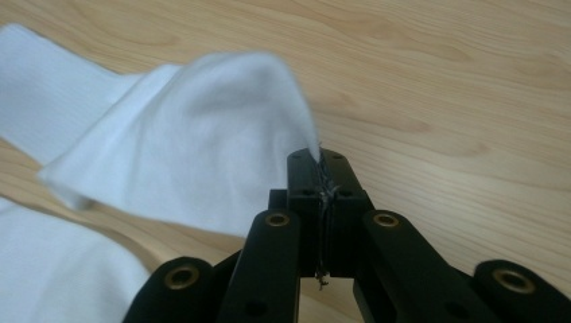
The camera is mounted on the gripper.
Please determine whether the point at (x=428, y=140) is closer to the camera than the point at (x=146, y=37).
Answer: Yes.
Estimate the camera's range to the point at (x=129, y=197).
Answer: 166mm.
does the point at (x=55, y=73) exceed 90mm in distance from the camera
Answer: Yes.
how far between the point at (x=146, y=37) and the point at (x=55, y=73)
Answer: 66mm.
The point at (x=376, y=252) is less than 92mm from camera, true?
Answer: Yes.
